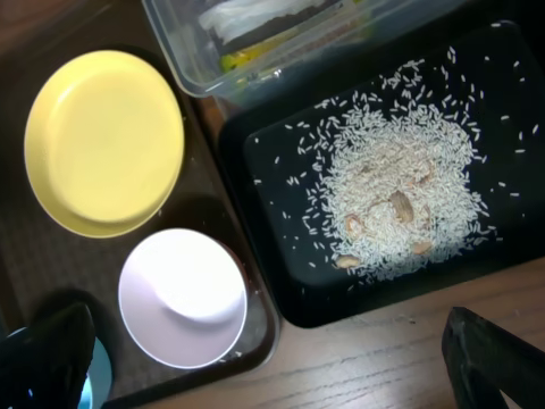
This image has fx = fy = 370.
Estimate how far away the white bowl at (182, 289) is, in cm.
32.4
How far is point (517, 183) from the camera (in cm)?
29.0
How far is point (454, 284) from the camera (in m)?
0.293
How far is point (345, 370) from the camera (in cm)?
32.8
